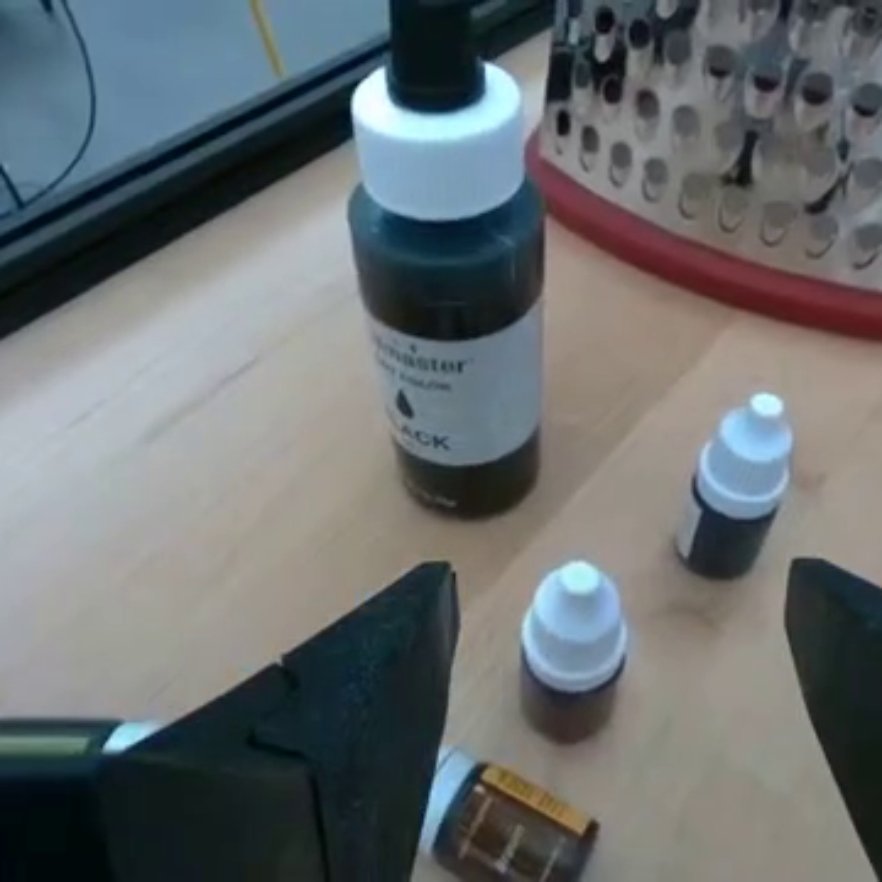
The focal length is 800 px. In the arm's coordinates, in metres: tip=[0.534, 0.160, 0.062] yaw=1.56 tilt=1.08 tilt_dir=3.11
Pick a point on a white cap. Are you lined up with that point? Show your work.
White cap: at (574, 650)
Spot straight below the gripper: (598, 675)
Offset right in the image ≈ -0.004 m
Offset up in the image ≈ 0.002 m
Image right, in the arm's axes = (cos(yaw), sin(yaw)) = (cos(1.56), sin(1.56)) = (0.011, 1.000)
Image up, in the arm's axes = (-sin(yaw), cos(yaw)) = (-1.000, 0.011)
Move = offset right × image right + offset up × image up = -0.004 × (0.011, 1.000) + 0.002 × (-1.000, 0.011) = (-0.002, -0.004) m
New position = tip + move = (0.534, 0.160) + (-0.002, -0.004) = (0.532, 0.156) m
Length of the move = √((-0.002)² + (-0.004)²) = 0.004 m
Lined up (within 0.02 m)? 0.004 < 0.02, so yes
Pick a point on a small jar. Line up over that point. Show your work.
Small jar: at (498, 824)
Spot straight below the gripper: (598, 675)
Offset right in the image ≈ -0.016 m
Offset up in the image ≈ -0.019 m
Image right, in the arm's axes = (cos(yaw), sin(yaw)) = (cos(1.56), sin(1.56)) = (0.011, 1.000)
Image up, in the arm's axes = (-sin(yaw), cos(yaw)) = (-1.000, 0.011)
Move = offset right × image right + offset up × image up = -0.016 × (0.011, 1.000) + (-0.019) × (-1.000, 0.011) = (0.019, -0.016) m
New position = tip + move = (0.534, 0.160) + (0.019, -0.016) = (0.553, 0.144) m
Length of the move = √(0.019² + (-0.016)²) = 0.025 m
Already lined up (within 0.02 m)? 0.025 ≥ 0.02, so no
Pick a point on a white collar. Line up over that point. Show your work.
White collar: at (439, 162)
Spot straight below the gripper: (598, 675)
Offset right in the image ≈ -0.027 m
Offset up in the image ≈ 0.053 m
Image right, in the arm's axes = (cos(yaw), sin(yaw)) = (cos(1.56), sin(1.56)) = (0.011, 1.000)
Image up, in the arm's axes = (-sin(yaw), cos(yaw)) = (-1.000, 0.011)
Move = offset right × image right + offset up × image up = -0.027 × (0.011, 1.000) + 0.053 × (-1.000, 0.011) = (-0.053, -0.026) m
New position = tip + move = (0.534, 0.160) + (-0.053, -0.026) = (0.481, 0.134) m
Length of the move = √((-0.053)² + (-0.026)²) = 0.059 m
Already lined up (within 0.02 m)? 0.059 ≥ 0.02, so no
